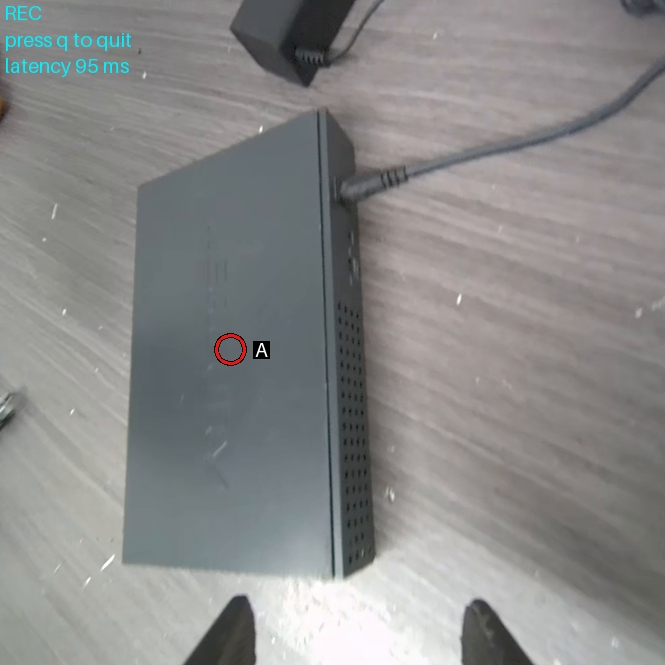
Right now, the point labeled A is 0.110 metres from the gripper tips.
